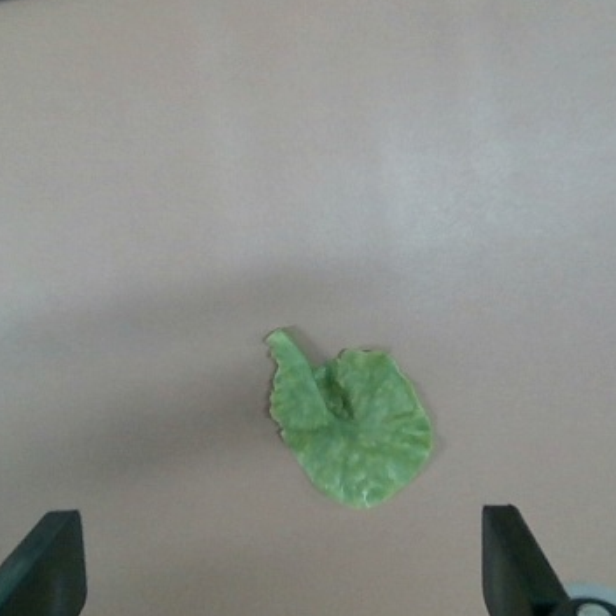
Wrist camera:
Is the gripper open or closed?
The gripper is open, with its two fingers wide apart.
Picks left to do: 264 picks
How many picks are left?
264 picks
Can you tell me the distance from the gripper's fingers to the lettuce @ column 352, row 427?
~35 cm
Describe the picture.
A single green, leaf-shaped item lies on a plain greyish-brown surface, with two dark gripper fingers at the bottom corners.
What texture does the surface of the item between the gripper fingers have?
It is wrinkled, with vein-like ridges and lighter mottling.
